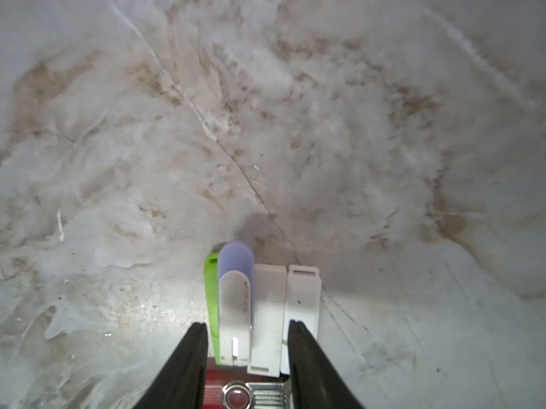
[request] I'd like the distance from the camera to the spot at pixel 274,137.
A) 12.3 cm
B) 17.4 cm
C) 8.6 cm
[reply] A
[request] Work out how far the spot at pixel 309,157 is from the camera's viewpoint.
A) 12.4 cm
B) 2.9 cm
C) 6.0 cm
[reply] A
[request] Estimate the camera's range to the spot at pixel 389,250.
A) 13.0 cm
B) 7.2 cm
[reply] A
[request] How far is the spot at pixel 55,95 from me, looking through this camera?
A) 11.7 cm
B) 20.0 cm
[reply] A
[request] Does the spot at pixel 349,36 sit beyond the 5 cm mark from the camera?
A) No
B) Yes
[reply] B
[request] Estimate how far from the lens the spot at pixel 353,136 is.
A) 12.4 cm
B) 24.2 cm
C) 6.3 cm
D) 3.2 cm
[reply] A
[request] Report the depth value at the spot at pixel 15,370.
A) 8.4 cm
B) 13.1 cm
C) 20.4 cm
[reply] B
